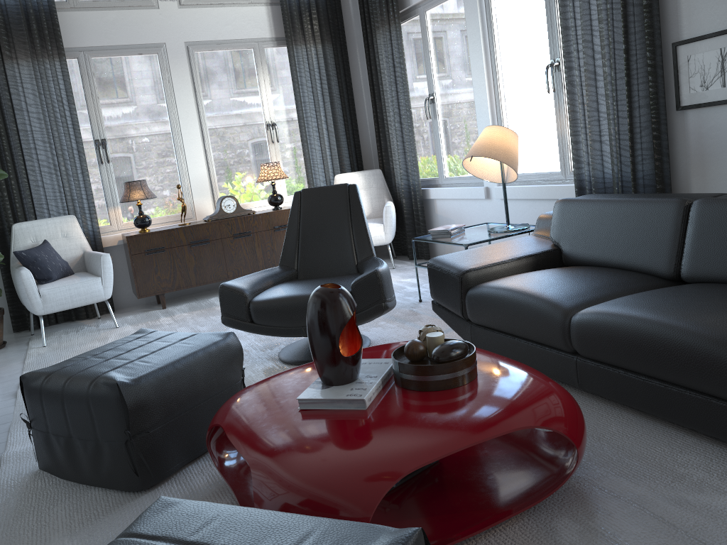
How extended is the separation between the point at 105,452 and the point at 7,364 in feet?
7.56

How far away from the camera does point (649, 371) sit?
1.90m

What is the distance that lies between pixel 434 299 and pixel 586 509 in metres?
1.49

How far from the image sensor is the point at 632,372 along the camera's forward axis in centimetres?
199

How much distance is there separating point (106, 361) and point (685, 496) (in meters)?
1.82

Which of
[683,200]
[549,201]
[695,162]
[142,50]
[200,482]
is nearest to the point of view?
[200,482]

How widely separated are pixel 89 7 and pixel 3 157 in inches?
52.9

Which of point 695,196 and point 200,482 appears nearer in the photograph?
point 200,482

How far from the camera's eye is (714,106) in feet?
9.62

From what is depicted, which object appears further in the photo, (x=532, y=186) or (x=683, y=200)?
(x=532, y=186)

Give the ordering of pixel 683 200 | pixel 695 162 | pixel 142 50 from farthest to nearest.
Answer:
pixel 142 50 > pixel 695 162 > pixel 683 200

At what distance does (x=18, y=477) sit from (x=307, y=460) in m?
1.34

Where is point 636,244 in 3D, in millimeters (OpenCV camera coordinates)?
(1116, -12, 2571)

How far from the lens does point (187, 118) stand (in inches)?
208

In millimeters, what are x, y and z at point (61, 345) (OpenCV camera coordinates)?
(-1996, 647, 4156)

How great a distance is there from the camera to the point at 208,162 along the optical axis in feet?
17.6

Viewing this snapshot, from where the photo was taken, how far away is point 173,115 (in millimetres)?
5224

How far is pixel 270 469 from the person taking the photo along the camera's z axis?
1.47 metres

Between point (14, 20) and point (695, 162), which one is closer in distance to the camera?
point (695, 162)

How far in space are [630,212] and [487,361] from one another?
1143mm

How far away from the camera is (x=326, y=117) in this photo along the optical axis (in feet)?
18.6

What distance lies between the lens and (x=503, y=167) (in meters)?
3.62

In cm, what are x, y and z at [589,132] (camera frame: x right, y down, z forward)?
(125, -63, 346)
